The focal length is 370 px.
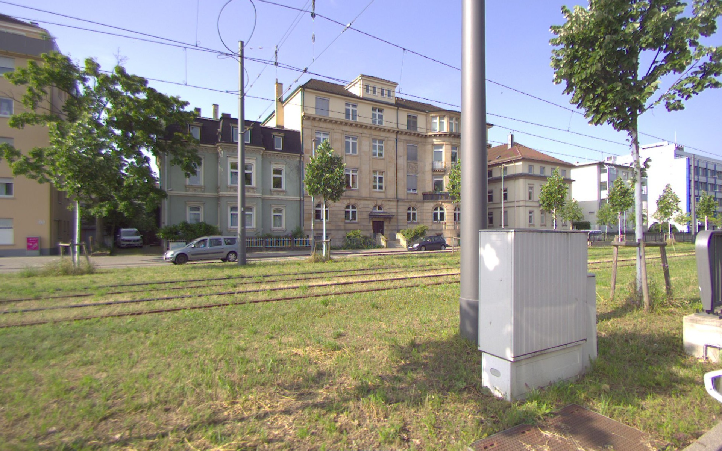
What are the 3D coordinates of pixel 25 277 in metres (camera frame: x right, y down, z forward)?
(-10.20, 1.43, 11.14)

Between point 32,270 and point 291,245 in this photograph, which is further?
point 291,245

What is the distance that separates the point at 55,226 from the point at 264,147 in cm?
1813

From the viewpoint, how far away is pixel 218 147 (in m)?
33.7

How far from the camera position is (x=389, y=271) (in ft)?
41.5

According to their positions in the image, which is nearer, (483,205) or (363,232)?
(483,205)

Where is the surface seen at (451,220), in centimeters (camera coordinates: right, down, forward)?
(1087, -99, 4616)

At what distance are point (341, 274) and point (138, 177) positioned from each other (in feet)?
68.0

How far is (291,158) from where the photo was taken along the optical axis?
38352 mm

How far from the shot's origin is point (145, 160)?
85.7 ft

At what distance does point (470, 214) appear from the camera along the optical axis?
4753 mm

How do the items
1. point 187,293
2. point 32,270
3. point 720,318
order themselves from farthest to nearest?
point 32,270
point 187,293
point 720,318

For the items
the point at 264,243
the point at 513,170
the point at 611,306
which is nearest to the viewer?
the point at 611,306

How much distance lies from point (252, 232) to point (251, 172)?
5.42 m

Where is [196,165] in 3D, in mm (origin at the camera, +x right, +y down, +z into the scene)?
(-15327, -5483, 33948)

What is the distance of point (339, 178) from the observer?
19.2m

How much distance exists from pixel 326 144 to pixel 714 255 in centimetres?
1588

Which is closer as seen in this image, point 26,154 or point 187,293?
point 187,293

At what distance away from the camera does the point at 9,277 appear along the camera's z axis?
11.4 meters

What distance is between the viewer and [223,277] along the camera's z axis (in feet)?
34.6

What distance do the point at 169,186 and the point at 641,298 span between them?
3452cm

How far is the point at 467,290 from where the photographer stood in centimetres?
476

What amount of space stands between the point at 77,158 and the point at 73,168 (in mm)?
402
